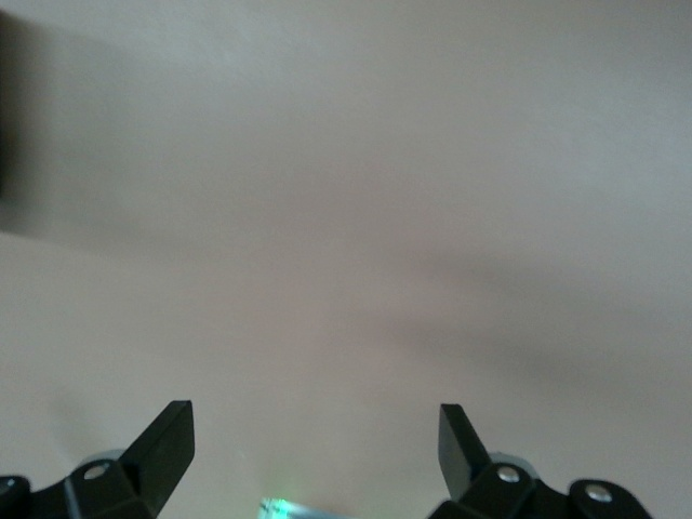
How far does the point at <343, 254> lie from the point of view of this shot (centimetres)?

51.8 cm

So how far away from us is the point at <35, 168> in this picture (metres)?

0.507 m

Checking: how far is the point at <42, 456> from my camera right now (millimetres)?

628 mm

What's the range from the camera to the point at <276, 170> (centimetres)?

49.4 cm

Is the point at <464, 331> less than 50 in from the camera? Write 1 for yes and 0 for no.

1

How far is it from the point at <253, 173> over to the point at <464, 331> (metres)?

0.328 m

